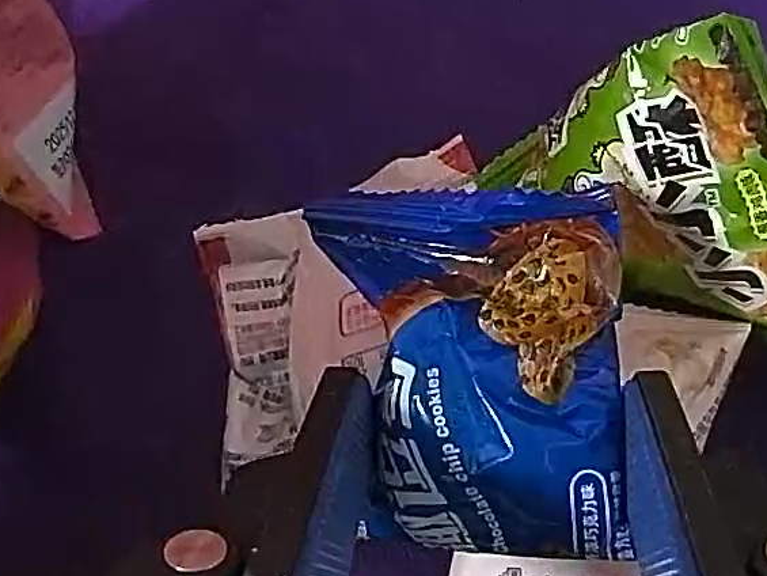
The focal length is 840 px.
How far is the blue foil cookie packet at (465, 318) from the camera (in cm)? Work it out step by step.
Physical size ≈ 5.3 cm
Endpoints: (460, 193), (476, 551)
Size in the image = sqrt((476 - 460)^2 + (551 - 193)^2) = 358 px
Distance from the camera = focal length * physical size / size in the image = 840 * 5.3 / 358 = 12.4 cm
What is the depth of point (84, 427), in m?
0.169
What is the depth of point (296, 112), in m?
0.206
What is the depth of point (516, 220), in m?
0.122
